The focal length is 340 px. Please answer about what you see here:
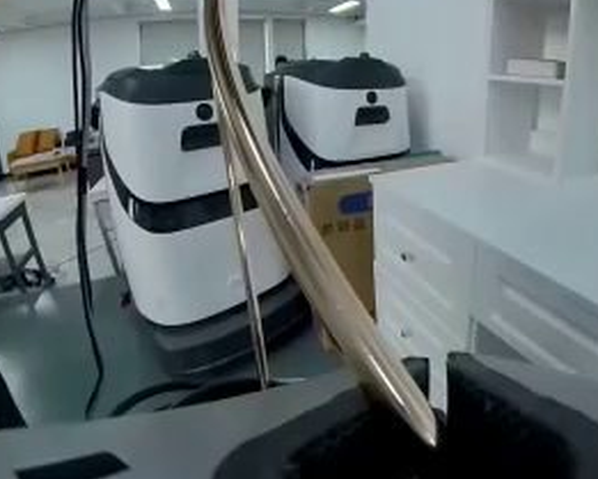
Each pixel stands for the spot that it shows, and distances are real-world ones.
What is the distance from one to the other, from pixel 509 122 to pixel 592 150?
0.28m

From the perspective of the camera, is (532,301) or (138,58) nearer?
(532,301)

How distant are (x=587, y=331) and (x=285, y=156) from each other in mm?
1390

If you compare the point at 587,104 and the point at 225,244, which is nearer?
the point at 587,104

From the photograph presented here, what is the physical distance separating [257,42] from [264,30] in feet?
0.63

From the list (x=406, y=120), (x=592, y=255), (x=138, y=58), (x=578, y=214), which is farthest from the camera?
(x=138, y=58)

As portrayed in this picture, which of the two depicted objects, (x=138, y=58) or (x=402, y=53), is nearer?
(x=402, y=53)

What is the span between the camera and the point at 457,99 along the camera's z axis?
1249 millimetres

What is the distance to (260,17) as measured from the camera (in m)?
4.57

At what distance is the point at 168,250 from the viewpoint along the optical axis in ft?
3.97

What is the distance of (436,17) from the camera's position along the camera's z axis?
4.113 feet

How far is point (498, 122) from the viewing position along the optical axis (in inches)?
34.10

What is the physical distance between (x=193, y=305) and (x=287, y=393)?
1.30 metres

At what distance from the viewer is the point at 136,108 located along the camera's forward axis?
1.04 metres

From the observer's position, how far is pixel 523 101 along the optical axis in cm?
85.7

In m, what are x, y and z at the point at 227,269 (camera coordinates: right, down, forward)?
(-0.254, 0.106, 1.326)

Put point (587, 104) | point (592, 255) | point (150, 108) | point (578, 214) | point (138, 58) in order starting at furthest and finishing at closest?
point (138, 58)
point (150, 108)
point (587, 104)
point (578, 214)
point (592, 255)

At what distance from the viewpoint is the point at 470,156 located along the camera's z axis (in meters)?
1.24

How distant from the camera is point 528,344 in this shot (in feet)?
1.46

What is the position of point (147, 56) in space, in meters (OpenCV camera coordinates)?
(-2.706, -2.866, 5.579)

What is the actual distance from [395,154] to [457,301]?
1007mm

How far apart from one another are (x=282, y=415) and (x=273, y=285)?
1.39 meters

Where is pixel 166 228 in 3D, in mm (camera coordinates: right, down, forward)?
(-430, -30, 1190)
